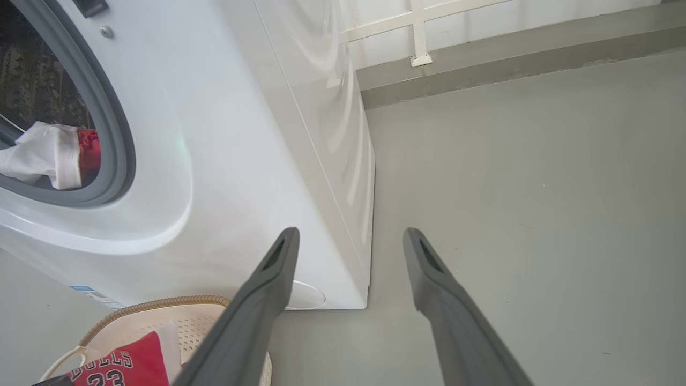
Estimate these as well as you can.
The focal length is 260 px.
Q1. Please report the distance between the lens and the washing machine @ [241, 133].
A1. Approximately 0.213m

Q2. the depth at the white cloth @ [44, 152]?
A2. Approximately 0.320m

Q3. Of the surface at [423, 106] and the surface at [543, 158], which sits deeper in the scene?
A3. The surface at [423, 106]

